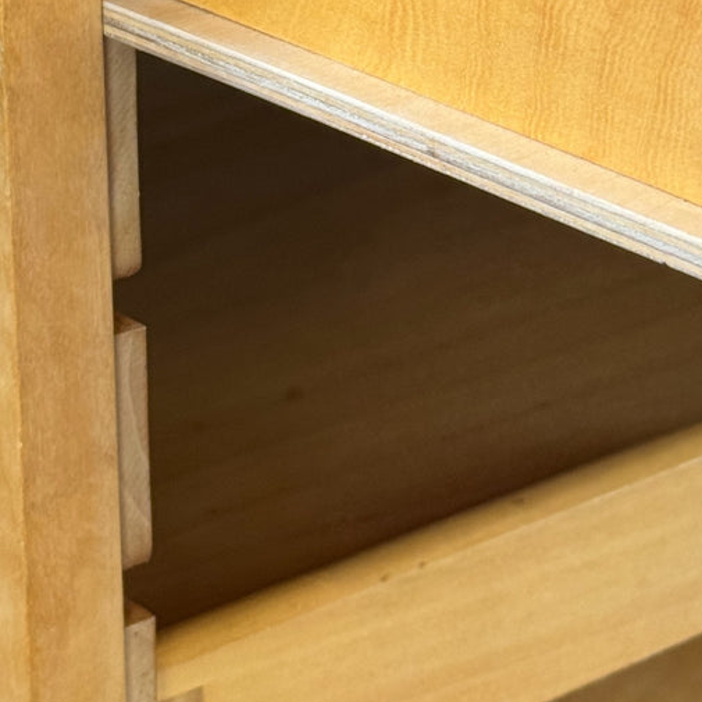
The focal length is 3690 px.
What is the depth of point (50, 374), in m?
0.691
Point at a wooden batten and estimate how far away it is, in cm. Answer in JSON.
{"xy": [123, 157], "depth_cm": 69.0}
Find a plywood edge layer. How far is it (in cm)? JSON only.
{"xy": [491, 154], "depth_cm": 63.0}
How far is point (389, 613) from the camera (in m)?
0.728
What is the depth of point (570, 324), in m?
0.912
